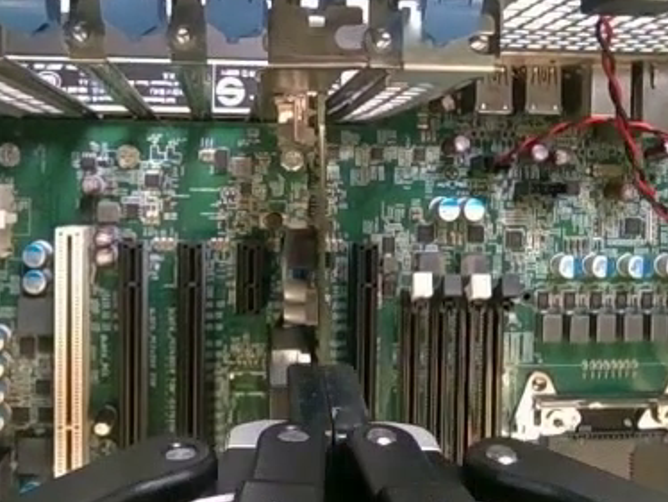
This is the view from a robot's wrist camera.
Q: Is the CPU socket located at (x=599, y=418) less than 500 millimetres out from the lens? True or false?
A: true
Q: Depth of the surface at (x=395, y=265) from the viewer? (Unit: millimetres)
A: The surface at (x=395, y=265) sits about 260 millimetres away.
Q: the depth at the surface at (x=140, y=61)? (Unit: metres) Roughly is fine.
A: Maybe 0.14 metres.
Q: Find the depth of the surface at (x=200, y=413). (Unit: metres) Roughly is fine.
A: The surface at (x=200, y=413) sits about 0.25 metres away.
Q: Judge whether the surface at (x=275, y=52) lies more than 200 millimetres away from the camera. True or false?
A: false
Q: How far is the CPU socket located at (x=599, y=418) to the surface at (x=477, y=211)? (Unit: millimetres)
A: Somewhere around 92 millimetres.
